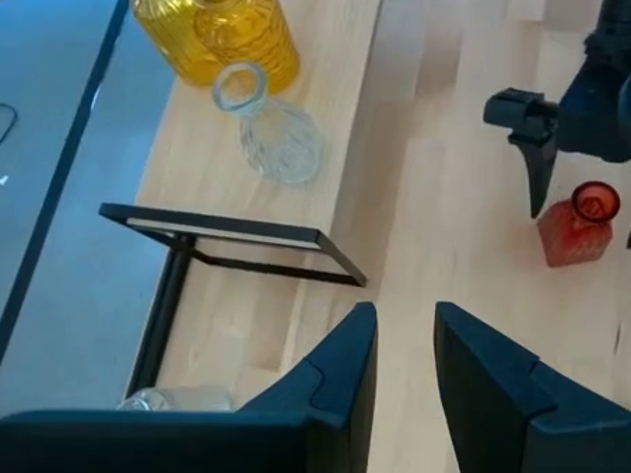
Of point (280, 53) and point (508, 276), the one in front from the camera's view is point (280, 53).
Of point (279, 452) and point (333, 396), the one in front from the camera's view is point (279, 452).
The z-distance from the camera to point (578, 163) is 18.3 inches.
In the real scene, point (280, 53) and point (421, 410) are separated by 14.2 inches, point to point.
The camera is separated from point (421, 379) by 17.7 inches.
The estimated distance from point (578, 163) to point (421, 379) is 11.3 inches.
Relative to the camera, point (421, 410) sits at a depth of 17.4 inches.
